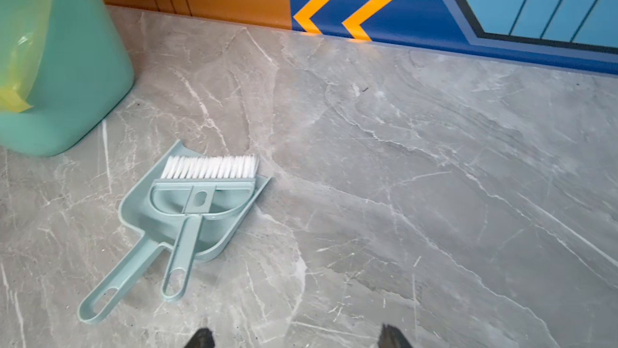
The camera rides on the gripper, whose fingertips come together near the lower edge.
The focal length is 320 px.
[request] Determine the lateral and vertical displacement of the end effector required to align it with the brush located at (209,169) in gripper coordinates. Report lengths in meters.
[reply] The gripper should go 0.094 meters to the left and 0.085 meters down.
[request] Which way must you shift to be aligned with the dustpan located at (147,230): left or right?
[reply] The dustpan located at (147,230)? left.
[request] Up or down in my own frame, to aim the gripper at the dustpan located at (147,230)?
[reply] Shift down.
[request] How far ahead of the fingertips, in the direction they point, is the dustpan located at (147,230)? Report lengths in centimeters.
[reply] Roughly 19.3 centimeters ahead of the tips.
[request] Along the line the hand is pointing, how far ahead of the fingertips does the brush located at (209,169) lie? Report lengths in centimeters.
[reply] 25.8 centimeters along the approach axis.
